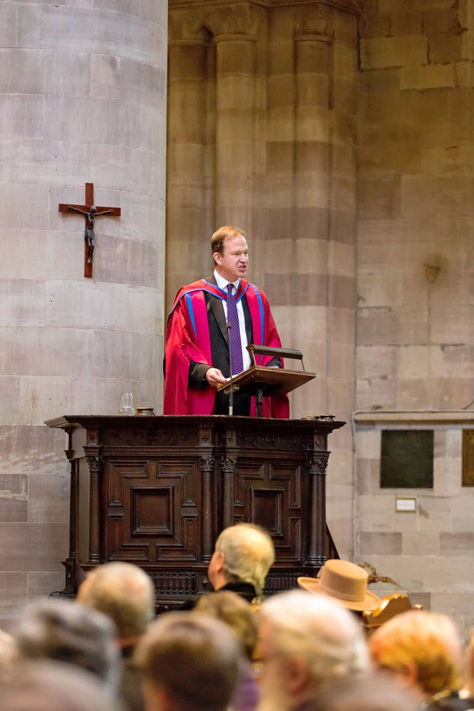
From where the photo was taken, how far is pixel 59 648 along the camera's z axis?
17.9 ft

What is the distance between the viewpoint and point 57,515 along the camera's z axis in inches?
679

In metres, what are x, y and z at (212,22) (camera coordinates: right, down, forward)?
(-0.26, -3.46, 26.28)

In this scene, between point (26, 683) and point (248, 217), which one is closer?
point (26, 683)

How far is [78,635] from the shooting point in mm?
5480

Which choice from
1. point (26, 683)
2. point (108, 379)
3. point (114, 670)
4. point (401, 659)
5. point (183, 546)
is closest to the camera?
point (26, 683)

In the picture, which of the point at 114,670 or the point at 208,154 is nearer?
the point at 114,670

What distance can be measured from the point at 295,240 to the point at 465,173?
1.89 metres

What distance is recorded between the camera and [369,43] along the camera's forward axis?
87.0 feet

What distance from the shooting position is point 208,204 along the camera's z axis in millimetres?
26562

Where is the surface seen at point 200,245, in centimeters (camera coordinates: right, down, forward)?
(-38, -114, 2644)

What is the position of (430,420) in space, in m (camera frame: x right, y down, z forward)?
(1.96, 0.65, 25.58)

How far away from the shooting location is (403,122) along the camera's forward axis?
2639 centimetres

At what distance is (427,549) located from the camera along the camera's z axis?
83.1 ft

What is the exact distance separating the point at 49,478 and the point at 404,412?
9.07 meters

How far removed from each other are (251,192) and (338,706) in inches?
860

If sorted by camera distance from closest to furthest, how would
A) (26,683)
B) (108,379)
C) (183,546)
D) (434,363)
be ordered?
1. (26,683)
2. (183,546)
3. (108,379)
4. (434,363)

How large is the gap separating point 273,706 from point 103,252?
11.9m

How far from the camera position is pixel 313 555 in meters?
14.9

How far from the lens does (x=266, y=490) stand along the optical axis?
14789mm

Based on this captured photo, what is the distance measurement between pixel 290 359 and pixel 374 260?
143cm

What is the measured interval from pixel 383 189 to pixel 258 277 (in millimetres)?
1682

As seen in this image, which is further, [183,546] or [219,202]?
[219,202]
